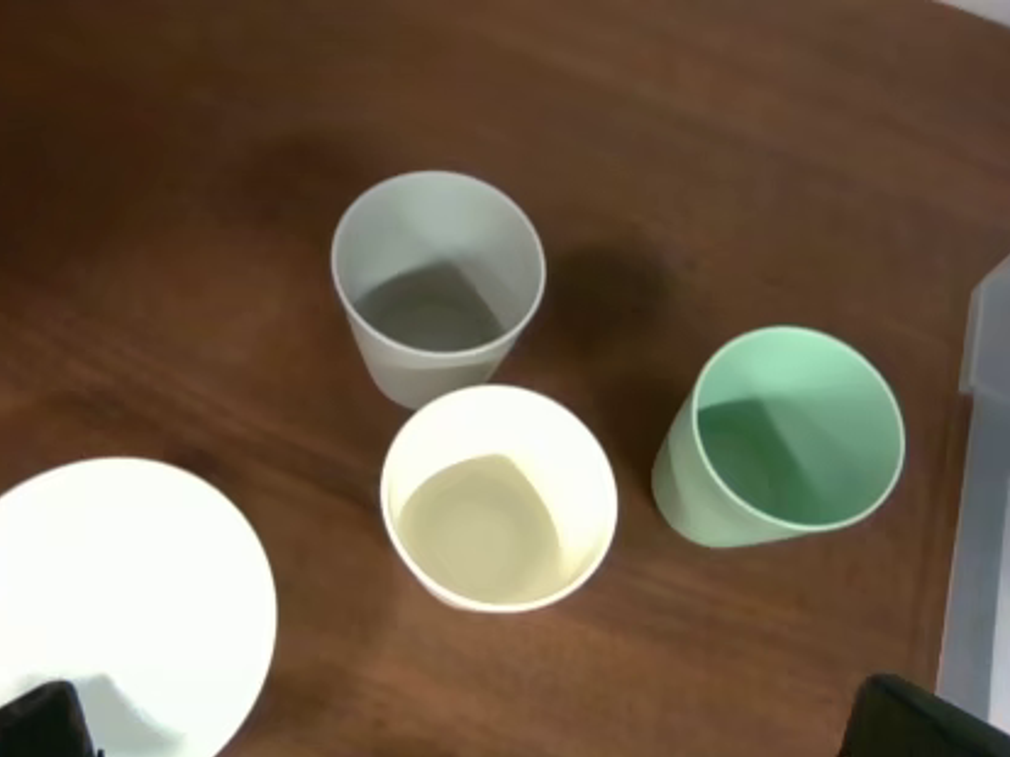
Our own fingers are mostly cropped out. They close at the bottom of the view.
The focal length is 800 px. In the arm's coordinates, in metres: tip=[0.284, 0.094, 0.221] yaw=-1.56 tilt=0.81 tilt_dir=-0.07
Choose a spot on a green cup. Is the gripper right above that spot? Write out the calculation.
Green cup: at (781, 452)
Going straight down, the gripper lands at: (423, 729)
Gap right in the picture ≈ 0.153 m
Gap up in the picture ≈ 0.115 m
Picture right, in the arm's axes = (cos(yaw), sin(yaw)) = (cos(-1.56), sin(-1.56)) = (0.011, -1.000)
Picture up, in the arm's axes = (-sin(yaw), cos(yaw)) = (1.000, 0.011)
Move = gap right · picture right + gap up · picture up = 0.153 · (0.011, -1.000) + 0.115 · (1.000, 0.011) = (0.117, -0.152) m
Target = tip + move = (0.284, 0.094) + (0.117, -0.152) = (0.401, -0.058) m
Distance to move = √(0.117² + (-0.152)²) = 0.192 m
Lined up (within 0.02 m)? 0.192 ≥ 0.02, so no
